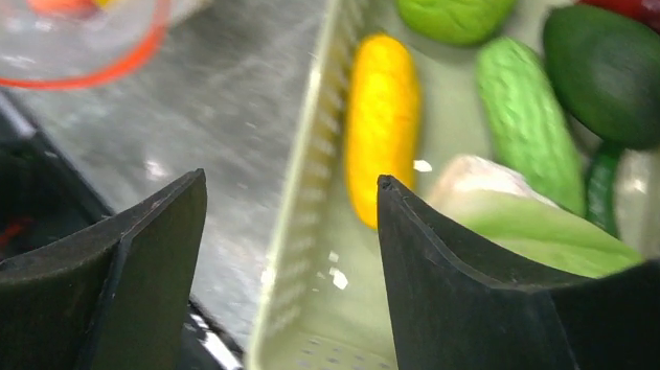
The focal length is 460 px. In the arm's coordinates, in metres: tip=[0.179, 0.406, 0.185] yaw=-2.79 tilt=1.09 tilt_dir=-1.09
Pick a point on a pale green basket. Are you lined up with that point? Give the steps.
Pale green basket: pixel (321, 337)
Where the gripper would land if lowered vertically: (350, 199)
Error right in the picture ≈ -0.024 m
Error up in the picture ≈ -0.085 m
Picture right, in the arm's axes = (cos(yaw), sin(yaw)) = (cos(-2.79), sin(-2.79)) = (-0.939, -0.344)
Picture up, in the arm's axes = (-sin(yaw), cos(yaw)) = (0.344, -0.939)
Move = error right × picture right + error up × picture up = -0.024 × (-0.939, -0.344) + (-0.085) × (0.344, -0.939) = (-0.007, 0.088) m
Goal = tip + move = (0.179, 0.406) + (-0.007, 0.088) = (0.172, 0.494) m
Length of the move = √((-0.007)² + 0.088²) = 0.088 m
Lined up (within 0.02 m)? 0.088 ≥ 0.02, so no
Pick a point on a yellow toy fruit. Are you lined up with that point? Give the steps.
Yellow toy fruit: pixel (385, 89)
Where the gripper would land if lowered vertically: (350, 199)
Error right in the picture ≈ 0.024 m
Error up in the picture ≈ 0.063 m
Picture right, in the arm's axes = (cos(yaw), sin(yaw)) = (cos(-2.79), sin(-2.79)) = (-0.939, -0.344)
Picture up, in the arm's axes = (-sin(yaw), cos(yaw)) = (0.344, -0.939)
Move = error right × picture right + error up × picture up = 0.024 × (-0.939, -0.344) + 0.063 × (0.344, -0.939) = (-0.001, -0.067) m
Goal = tip + move = (0.179, 0.406) + (-0.001, -0.067) = (0.178, 0.339) m
Length of the move = √((-0.001)² + (-0.067)²) = 0.067 m
Lined up (within 0.02 m)? 0.067 ≥ 0.02, so no
